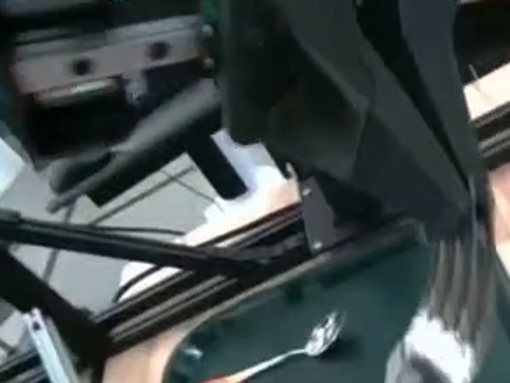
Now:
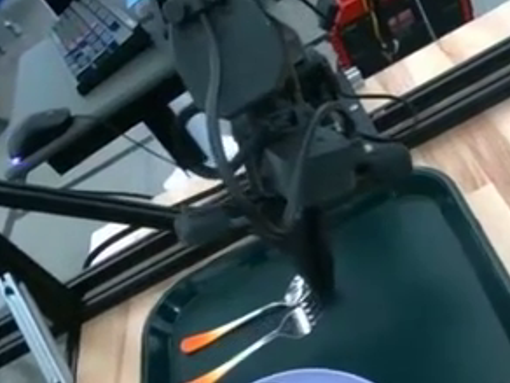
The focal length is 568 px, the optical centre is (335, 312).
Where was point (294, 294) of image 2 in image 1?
[315, 342]
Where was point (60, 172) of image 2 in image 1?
[98, 204]
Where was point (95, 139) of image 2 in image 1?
[133, 172]
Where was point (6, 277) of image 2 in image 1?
[34, 312]
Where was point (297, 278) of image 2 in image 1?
[320, 326]
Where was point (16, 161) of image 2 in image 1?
[54, 196]
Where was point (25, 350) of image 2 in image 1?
out of view
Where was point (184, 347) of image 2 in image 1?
out of view
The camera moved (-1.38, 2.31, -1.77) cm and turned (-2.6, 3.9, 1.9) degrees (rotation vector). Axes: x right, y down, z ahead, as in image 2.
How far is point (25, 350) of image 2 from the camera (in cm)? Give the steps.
Match in image 1: out of view, so can't triangulate
Depth ≈ 71.3 cm
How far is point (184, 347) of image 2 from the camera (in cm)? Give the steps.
Match in image 1: out of view, so can't triangulate
Depth ≈ 59.4 cm
